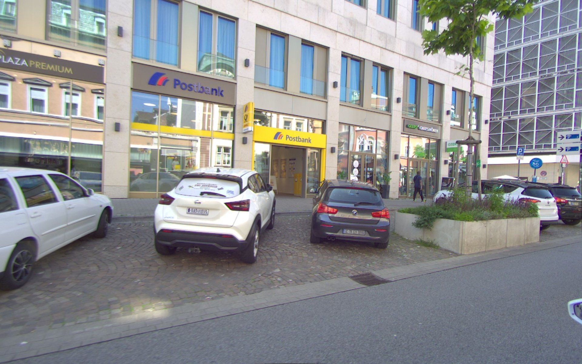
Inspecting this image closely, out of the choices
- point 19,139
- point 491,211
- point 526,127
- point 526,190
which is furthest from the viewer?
point 526,127

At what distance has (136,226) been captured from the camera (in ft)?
23.5

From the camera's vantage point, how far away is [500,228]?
7679 millimetres

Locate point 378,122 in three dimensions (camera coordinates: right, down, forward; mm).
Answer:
(5040, -3531, 17721)

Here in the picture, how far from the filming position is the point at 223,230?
4.71 m

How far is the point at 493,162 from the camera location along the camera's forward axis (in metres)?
36.5

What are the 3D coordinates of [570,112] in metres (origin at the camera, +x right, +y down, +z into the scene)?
(30.58, -7.58, 32.91)

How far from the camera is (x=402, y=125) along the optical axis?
18.7m

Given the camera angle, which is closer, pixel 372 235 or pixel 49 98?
pixel 372 235

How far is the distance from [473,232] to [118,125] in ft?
38.3

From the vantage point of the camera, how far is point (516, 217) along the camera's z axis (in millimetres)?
8062

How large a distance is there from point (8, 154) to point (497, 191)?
3578cm

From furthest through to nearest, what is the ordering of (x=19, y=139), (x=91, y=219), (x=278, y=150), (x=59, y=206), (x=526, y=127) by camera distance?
(x=526, y=127), (x=19, y=139), (x=278, y=150), (x=91, y=219), (x=59, y=206)

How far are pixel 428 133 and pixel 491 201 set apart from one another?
13.3 meters

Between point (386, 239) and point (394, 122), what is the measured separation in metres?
13.2

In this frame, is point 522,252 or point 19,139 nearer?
point 522,252

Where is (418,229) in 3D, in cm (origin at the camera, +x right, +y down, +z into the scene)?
(321, 111, 763)

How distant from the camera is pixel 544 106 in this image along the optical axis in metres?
34.8

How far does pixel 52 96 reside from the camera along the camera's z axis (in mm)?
28607

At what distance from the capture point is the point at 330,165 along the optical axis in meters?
15.8

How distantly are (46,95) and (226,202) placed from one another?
33.5m

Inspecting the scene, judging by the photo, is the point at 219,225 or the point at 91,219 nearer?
the point at 219,225

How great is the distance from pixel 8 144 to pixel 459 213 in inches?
1454
